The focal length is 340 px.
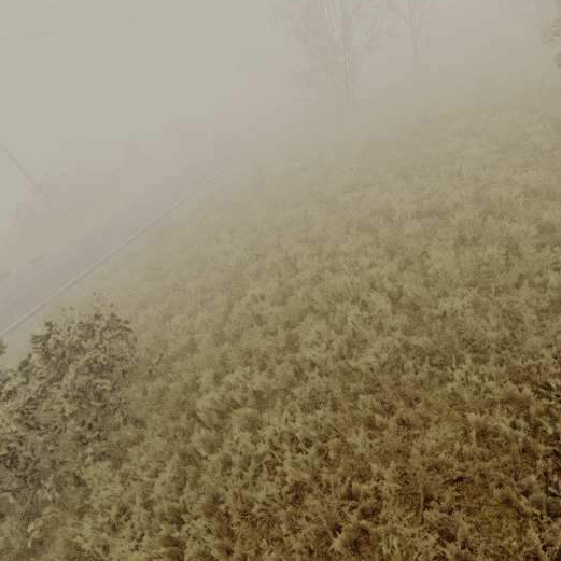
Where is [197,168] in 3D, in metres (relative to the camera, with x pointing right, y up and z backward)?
(-5.48, 7.51, -23.43)

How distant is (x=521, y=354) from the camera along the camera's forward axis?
438cm

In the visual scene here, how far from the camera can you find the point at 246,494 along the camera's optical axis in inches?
170

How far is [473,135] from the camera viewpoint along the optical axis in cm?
1079

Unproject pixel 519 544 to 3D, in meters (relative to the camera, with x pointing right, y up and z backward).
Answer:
(2.30, -2.54, -3.19)

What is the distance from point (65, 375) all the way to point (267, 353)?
3.48 m

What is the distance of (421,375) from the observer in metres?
4.77

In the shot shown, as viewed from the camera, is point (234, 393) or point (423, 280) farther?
point (423, 280)

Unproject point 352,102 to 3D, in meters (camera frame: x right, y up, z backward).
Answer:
(4.11, 10.00, -19.13)

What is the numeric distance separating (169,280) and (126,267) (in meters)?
4.30

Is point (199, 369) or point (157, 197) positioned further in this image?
point (157, 197)

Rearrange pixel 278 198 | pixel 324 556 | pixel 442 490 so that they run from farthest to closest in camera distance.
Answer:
pixel 278 198 > pixel 324 556 > pixel 442 490

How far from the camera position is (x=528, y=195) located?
7058 mm

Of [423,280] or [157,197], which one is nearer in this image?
[423,280]

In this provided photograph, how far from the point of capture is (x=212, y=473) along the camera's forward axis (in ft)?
15.9

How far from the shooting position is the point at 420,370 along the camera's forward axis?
502 cm

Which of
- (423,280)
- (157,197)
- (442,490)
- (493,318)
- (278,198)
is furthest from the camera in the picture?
(157,197)

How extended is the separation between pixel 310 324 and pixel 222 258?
482cm

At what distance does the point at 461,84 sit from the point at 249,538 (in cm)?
1812

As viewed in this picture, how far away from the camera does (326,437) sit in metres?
4.98

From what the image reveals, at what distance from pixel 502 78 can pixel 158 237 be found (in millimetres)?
15506

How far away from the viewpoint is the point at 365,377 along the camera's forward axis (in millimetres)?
5523
